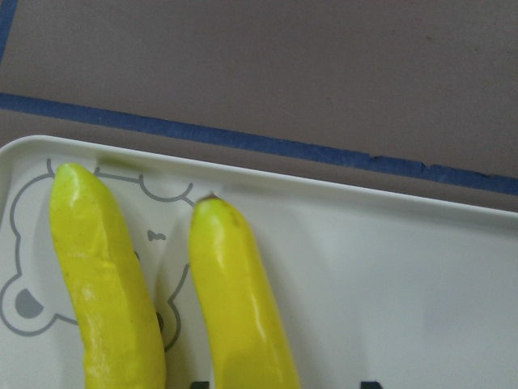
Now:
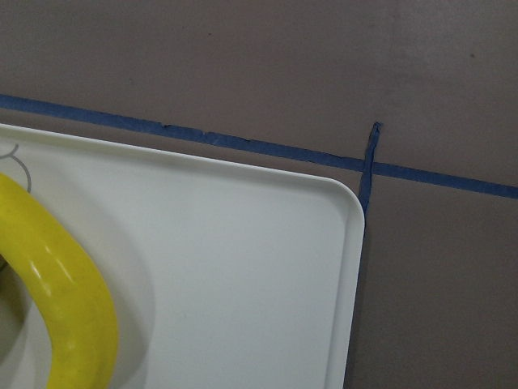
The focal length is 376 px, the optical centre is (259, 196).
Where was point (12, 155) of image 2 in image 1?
[184, 196]
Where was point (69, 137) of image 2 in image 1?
[257, 173]
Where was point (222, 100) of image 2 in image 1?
[448, 122]
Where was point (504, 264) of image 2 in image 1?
out of view
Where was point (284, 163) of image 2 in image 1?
out of view
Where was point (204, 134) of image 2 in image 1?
[427, 167]
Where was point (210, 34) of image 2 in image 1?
[428, 38]
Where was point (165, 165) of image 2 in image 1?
[378, 210]
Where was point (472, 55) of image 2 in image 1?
out of view
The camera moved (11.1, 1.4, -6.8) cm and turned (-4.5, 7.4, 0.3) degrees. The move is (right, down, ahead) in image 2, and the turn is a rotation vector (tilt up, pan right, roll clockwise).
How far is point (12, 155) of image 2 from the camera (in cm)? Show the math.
Same point in image 1: (184, 196)
Lens distortion: small
Corrected for the turn = (184, 196) rotated by (4.5, -7.4, -0.3) degrees = (131, 166)
Shift in x = 131 - 12 = 119 px
Pixels from centre = 131 - 259 = -128 px
Depth = (focal length * move right - pixels from centre * move ahead) / shift = (376 * 11.1 - (-128) * (-6.8)) / 119 = (4173.6 - 870.4) / 119 = 3303.2 / 119 = 27.8 cm
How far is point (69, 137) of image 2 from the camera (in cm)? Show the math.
Same point in image 1: (257, 173)
Lens distortion: small
Corrected for the turn = (257, 173) rotated by (4.5, -7.4, -0.3) degrees = (208, 143)
Shift in x = 208 - 69 = 139 px
Pixels from centre = 208 - 259 = -51 px
Depth = (focal length * move right - pixels from centre * move ahead) / shift = (376 * 11.1 - (-51) * (-6.8)) / 139 = (4173.6 - 346.8) / 139 = 3826.8 / 139 = 27.5 cm
